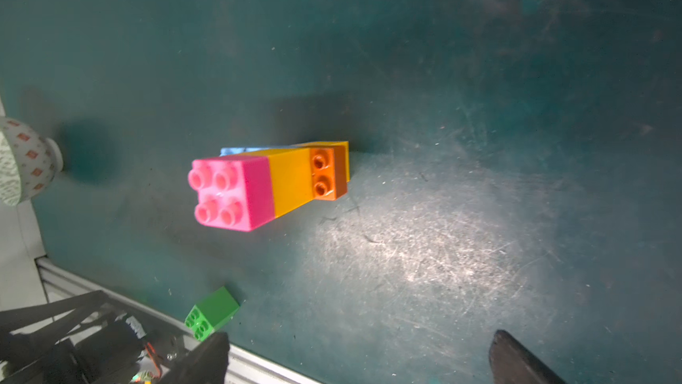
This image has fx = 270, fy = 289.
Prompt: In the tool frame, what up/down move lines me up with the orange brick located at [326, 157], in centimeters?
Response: up 3.2 centimeters

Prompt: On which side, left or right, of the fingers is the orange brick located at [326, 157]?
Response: left

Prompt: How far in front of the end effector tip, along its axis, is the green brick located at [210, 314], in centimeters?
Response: 14.9 centimeters

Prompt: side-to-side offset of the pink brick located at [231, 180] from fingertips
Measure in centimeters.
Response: left 5.7 centimeters

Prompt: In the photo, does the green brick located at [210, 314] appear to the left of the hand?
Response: yes

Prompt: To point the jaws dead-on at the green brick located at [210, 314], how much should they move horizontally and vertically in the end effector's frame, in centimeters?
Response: left 16.1 centimeters, then down 15.6 centimeters

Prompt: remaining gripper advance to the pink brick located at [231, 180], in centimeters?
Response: 5.2 centimeters

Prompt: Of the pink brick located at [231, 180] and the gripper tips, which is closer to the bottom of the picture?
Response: the gripper tips

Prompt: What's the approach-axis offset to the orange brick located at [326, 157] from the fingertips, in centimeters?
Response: 10.3 centimeters

